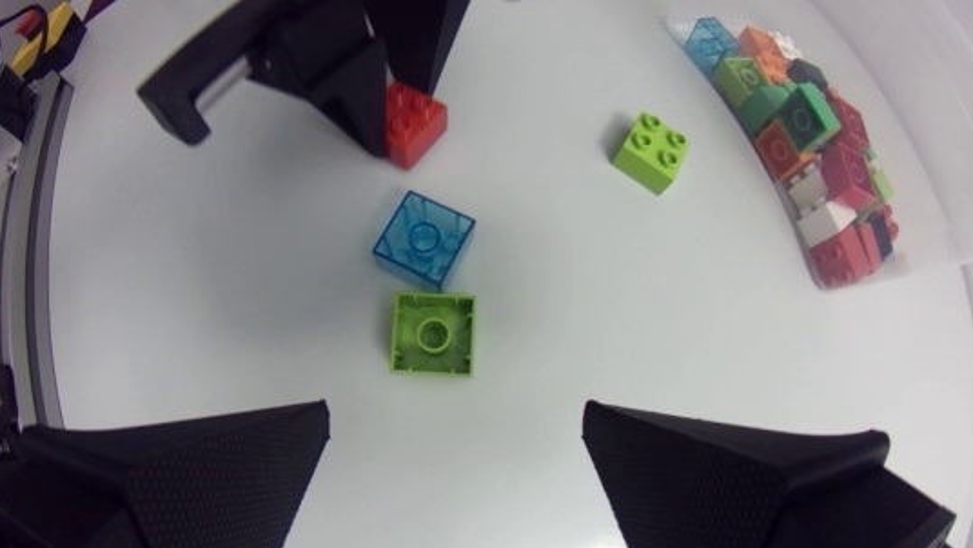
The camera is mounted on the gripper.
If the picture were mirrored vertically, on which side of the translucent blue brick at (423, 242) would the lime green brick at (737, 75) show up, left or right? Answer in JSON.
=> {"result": "right"}
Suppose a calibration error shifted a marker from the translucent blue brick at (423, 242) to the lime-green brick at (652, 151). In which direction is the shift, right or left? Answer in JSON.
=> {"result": "right"}
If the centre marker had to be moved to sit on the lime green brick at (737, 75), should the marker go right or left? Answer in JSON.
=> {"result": "right"}
